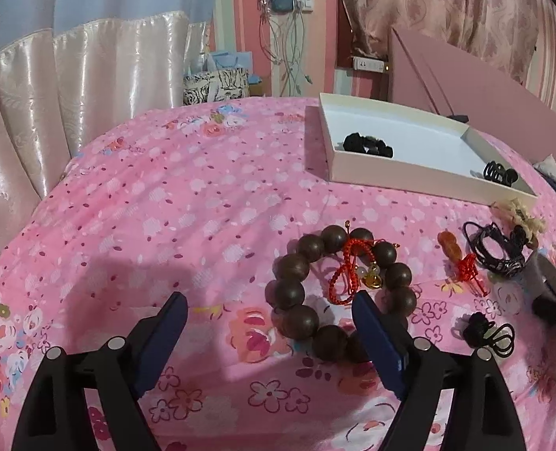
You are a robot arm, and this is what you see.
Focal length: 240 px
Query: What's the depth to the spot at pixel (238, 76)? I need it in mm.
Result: 619
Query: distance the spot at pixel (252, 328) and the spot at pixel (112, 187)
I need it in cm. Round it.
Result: 19
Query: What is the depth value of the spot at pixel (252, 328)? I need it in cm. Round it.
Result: 13
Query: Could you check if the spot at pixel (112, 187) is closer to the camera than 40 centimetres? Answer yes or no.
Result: Yes
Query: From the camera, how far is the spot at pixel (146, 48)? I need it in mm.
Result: 381
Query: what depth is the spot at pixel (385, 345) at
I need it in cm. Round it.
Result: 7
